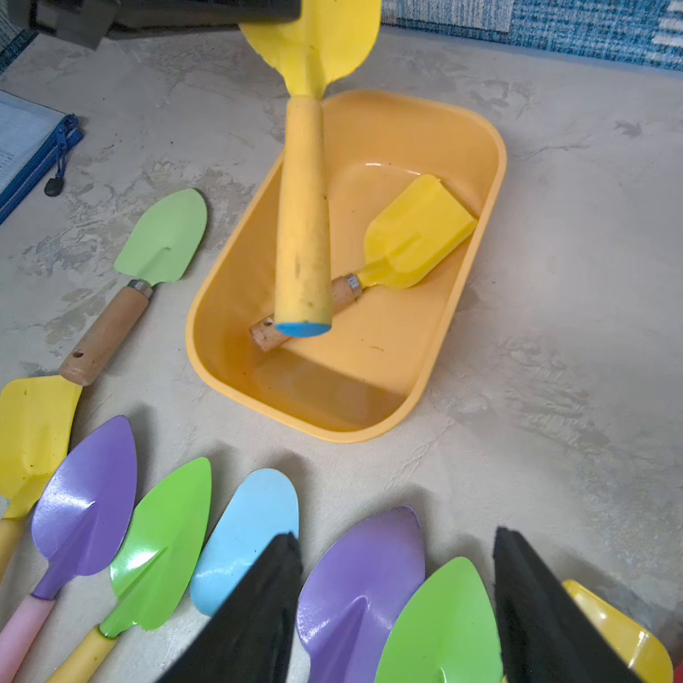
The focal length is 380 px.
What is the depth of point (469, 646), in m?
0.226
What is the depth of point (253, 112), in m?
0.418
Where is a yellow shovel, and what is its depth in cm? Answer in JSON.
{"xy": [315, 48], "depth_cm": 19.4}
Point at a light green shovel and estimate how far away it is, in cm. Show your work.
Pixel: (163, 243)
Endpoints: (82, 385), (193, 190)
Size in the image = sqrt((193 - 82)**2 + (385 - 190)**2) = 224 px
Real size ~ 19.7 cm
Depth = focal length * real size / size in the image = 380 * 19.7 / 224 = 33.4 cm
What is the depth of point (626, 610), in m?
0.230
